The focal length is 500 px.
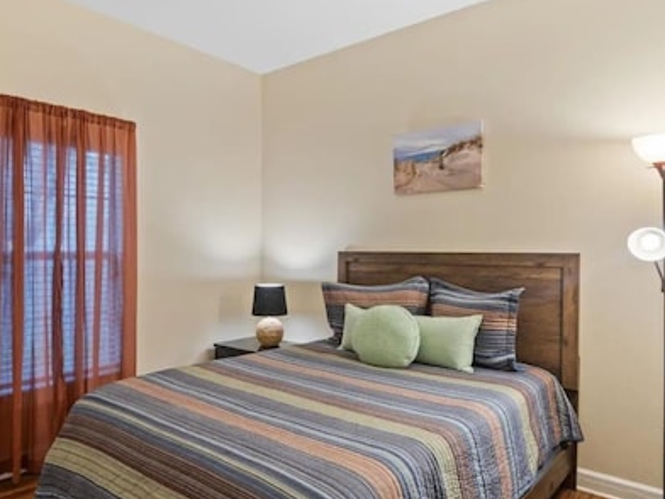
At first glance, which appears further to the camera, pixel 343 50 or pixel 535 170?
pixel 343 50

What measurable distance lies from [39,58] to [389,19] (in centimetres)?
223

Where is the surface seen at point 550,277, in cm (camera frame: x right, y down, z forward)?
(123, 16, 294)

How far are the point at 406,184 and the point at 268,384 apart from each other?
1.81 m

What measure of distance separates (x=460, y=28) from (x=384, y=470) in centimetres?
283

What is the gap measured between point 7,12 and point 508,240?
10.5 ft

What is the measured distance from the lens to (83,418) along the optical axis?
77.6 inches

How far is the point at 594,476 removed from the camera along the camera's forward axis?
2.81 metres

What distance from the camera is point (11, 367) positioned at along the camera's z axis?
2672mm

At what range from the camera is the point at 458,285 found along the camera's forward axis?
10.6ft

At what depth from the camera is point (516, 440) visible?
216 centimetres

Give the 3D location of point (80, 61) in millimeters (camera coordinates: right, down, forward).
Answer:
(-1611, -1194, 3066)

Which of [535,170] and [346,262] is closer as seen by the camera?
[535,170]

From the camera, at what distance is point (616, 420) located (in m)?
2.77

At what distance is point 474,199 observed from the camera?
325 cm

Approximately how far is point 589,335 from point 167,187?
2.88 meters

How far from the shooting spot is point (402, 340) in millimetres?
2683

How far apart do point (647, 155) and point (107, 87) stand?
10.2 feet

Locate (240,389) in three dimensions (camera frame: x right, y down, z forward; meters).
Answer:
(-0.42, 0.63, 2.20)

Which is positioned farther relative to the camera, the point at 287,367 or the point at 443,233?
the point at 443,233

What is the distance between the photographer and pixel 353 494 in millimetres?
1355
